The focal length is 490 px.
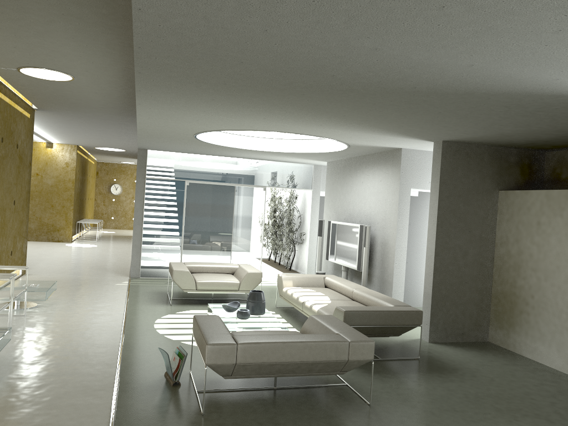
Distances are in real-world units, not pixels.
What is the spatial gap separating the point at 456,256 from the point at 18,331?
563 cm

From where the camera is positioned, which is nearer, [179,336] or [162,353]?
[162,353]

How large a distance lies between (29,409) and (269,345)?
192 centimetres

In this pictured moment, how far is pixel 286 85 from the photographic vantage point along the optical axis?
161 inches

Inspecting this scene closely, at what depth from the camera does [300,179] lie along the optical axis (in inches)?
444

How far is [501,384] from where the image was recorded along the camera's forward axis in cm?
508

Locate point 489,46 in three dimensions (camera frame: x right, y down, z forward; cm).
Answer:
(120, -97, 286)

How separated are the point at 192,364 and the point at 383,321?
219 centimetres

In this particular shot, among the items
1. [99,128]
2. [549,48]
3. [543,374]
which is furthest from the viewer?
[99,128]

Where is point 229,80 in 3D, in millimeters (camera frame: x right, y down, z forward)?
(-445, -1090, 4051)

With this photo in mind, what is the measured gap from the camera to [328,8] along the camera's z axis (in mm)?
2458

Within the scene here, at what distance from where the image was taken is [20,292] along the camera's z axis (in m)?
6.31

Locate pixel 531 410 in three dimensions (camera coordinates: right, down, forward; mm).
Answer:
(2233, 1782, 4446)

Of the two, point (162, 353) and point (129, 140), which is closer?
point (162, 353)

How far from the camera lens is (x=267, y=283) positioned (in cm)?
1063

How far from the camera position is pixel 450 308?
6647mm

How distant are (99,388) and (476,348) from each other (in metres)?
4.68

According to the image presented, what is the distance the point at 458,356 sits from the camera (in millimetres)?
5991

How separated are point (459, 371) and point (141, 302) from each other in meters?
4.95

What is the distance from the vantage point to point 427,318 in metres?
6.63

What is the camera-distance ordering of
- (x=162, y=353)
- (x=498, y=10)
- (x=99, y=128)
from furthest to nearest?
1. (x=99, y=128)
2. (x=162, y=353)
3. (x=498, y=10)

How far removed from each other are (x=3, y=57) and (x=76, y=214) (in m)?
12.2
